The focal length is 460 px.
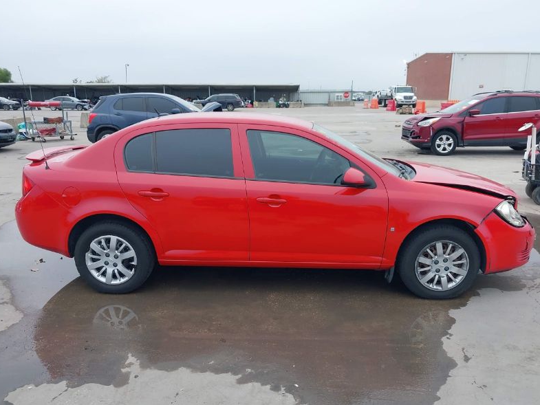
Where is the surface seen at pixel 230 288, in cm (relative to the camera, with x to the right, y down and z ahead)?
(-40, 86, 457)

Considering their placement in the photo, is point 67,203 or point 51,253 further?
point 51,253

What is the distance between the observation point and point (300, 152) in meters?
4.27

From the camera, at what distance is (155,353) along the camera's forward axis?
3464 millimetres

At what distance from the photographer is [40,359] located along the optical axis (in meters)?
3.39

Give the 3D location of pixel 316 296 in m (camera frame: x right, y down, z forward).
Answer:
(0.45, 0.90, 4.37)

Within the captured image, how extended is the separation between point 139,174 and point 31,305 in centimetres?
157

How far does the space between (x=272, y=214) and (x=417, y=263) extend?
141 cm

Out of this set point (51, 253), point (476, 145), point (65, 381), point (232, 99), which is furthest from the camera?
point (232, 99)

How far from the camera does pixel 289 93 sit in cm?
6761

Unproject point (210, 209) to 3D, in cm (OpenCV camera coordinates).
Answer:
(-53, 6, 412)

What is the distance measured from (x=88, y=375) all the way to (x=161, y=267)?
77.3 inches

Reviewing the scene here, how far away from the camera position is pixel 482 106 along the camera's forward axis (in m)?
12.5

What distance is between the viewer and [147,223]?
420 cm

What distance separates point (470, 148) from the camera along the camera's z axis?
48.6 feet

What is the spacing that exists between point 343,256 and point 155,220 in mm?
1751

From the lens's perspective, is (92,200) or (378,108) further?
(378,108)

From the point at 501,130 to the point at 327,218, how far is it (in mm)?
10426

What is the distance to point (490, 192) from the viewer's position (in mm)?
4281

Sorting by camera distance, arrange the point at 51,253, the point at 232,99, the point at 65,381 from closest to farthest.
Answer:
1. the point at 65,381
2. the point at 51,253
3. the point at 232,99

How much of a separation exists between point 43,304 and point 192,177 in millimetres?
1832

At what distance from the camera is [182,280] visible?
476 cm
